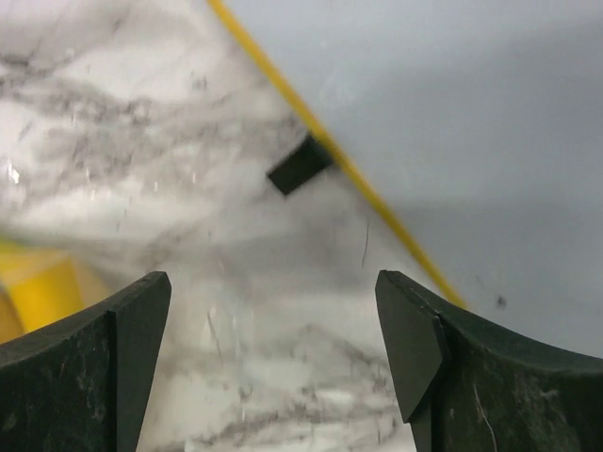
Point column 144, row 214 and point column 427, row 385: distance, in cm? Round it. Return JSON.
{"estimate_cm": 14}
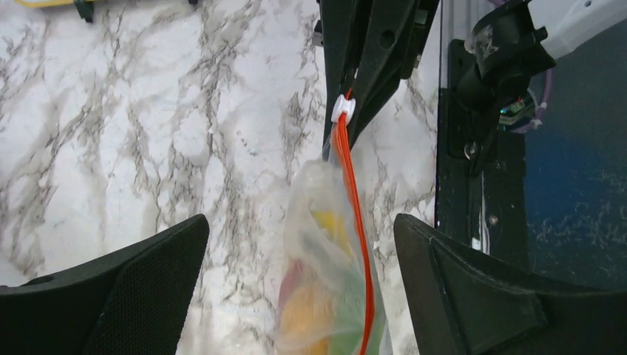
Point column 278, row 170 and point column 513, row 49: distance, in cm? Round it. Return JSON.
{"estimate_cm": 30}
